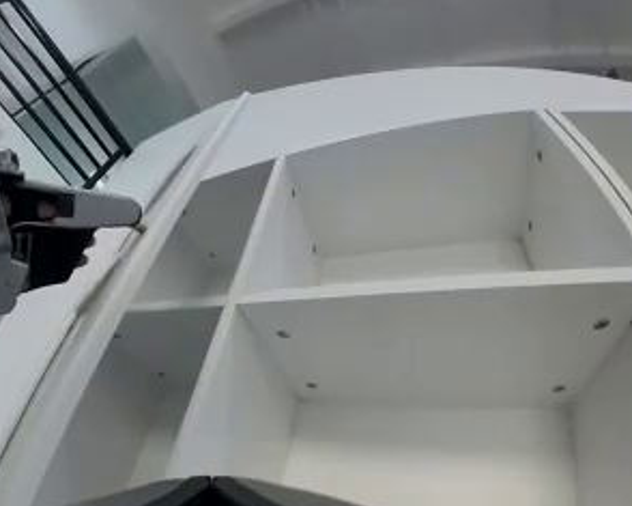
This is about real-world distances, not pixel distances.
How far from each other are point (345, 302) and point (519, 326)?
16.4 cm

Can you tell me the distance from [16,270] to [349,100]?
4.760 feet

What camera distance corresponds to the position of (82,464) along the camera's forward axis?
1.092 ft

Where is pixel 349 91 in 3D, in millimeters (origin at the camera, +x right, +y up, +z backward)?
(174, 731, -1491)

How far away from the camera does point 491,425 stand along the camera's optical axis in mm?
386

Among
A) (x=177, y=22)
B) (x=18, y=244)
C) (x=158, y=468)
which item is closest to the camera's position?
(x=18, y=244)

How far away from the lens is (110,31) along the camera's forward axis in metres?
2.536

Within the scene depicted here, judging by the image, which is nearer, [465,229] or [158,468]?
[158,468]

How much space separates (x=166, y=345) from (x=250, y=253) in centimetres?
19.5

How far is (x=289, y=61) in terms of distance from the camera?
3825 millimetres

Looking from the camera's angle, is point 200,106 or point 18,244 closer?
point 18,244

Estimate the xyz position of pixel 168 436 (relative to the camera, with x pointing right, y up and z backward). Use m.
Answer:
(-0.243, -0.317, -0.463)

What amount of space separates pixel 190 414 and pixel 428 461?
1.039ft

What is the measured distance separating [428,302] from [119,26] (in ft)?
12.279

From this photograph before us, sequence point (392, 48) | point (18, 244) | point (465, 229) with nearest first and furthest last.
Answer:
point (18, 244) < point (465, 229) < point (392, 48)

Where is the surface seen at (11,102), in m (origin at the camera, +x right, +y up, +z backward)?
(-1.865, 1.118, -1.482)

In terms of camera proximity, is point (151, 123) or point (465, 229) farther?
point (151, 123)

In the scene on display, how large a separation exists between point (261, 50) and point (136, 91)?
1.568 metres

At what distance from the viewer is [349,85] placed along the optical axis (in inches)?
61.59

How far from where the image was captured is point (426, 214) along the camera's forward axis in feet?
1.951

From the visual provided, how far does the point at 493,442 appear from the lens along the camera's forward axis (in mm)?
369

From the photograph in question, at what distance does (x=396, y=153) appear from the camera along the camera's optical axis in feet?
1.732

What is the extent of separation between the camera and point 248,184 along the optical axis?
1.930ft
